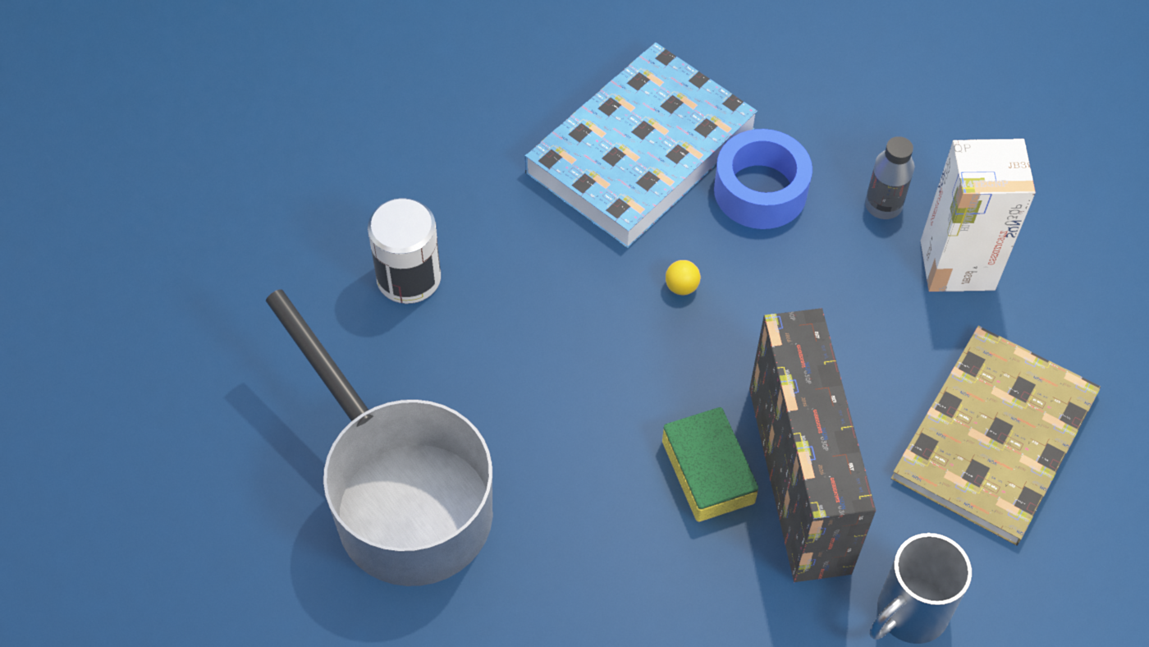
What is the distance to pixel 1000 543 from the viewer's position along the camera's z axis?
1.745 meters

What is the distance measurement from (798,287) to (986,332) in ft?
0.710

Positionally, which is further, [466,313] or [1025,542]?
[466,313]

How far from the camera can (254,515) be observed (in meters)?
1.756

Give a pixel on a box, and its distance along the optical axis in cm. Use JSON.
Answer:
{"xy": [810, 446], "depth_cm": 162.7}

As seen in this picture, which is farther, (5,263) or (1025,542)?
(5,263)

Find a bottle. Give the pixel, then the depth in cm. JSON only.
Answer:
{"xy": [890, 179], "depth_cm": 189.8}

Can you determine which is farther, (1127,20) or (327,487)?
(1127,20)

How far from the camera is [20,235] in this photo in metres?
1.942

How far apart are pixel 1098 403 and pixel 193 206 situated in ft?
3.488

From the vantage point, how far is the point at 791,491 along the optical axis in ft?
5.494

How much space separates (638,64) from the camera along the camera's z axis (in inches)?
80.27

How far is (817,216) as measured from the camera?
196.4 centimetres

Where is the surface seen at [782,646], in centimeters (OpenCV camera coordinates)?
(21.1, 32.8, 168.3)

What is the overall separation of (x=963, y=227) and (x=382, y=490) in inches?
27.11

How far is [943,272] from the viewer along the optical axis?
1875mm

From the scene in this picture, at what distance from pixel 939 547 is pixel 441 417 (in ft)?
1.717

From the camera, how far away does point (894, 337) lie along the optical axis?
1.877 metres

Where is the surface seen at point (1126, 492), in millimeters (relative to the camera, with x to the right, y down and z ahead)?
(591, 181, 1777)
